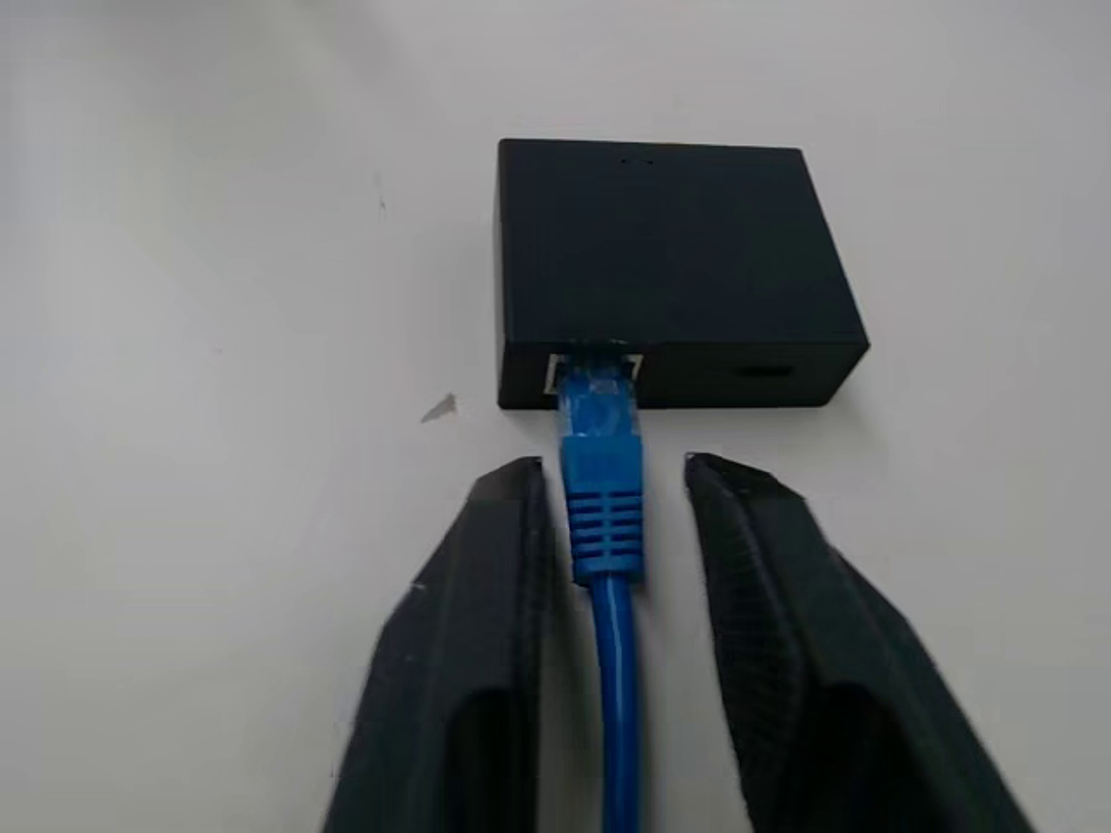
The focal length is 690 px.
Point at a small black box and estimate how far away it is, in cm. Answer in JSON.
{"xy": [681, 259], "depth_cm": 11.3}
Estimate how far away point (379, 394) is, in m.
0.118
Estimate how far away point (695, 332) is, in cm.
10.6
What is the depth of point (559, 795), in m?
0.089
